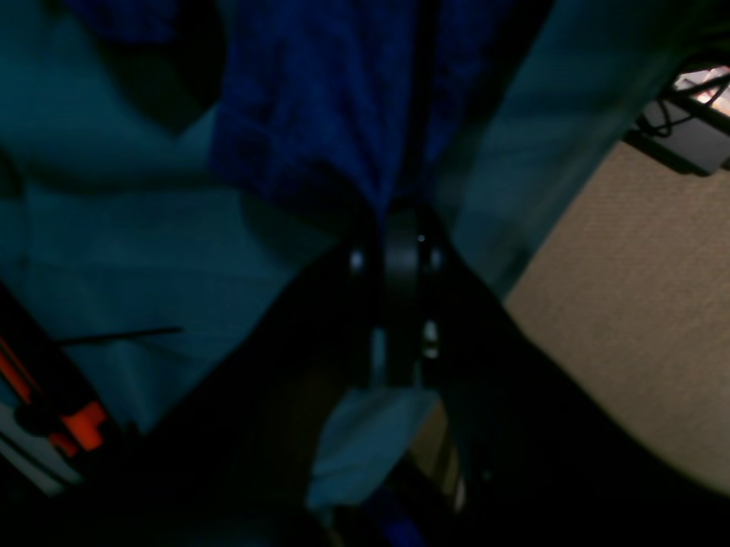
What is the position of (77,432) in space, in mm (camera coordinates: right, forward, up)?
(-154, 233, -86)

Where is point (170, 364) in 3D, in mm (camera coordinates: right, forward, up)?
(-94, 209, -44)

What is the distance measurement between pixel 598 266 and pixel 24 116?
90.0 centimetres

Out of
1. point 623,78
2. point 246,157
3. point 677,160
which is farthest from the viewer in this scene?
point 677,160

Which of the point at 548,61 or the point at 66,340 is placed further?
the point at 66,340

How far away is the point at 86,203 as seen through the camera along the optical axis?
0.186 metres

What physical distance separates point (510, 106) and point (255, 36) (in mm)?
76

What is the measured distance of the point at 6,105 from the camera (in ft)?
0.585

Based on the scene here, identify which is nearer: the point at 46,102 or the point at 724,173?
the point at 46,102

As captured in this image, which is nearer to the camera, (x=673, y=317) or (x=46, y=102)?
(x=46, y=102)

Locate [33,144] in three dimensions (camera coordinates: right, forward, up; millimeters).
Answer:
(-138, 182, 54)

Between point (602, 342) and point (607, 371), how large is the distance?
8.0cm

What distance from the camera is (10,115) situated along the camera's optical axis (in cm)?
18.0

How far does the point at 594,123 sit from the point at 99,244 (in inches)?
7.97

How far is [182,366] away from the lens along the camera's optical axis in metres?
0.206

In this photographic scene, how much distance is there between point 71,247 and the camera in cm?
20.2

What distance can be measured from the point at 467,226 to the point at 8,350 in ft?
0.823

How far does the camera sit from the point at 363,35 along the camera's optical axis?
112mm

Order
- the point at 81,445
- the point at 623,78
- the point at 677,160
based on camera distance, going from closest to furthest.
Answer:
the point at 623,78, the point at 81,445, the point at 677,160

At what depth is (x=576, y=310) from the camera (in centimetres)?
88.0

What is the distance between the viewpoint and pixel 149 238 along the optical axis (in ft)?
0.594

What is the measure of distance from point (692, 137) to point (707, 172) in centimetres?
6.9

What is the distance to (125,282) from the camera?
0.198 metres
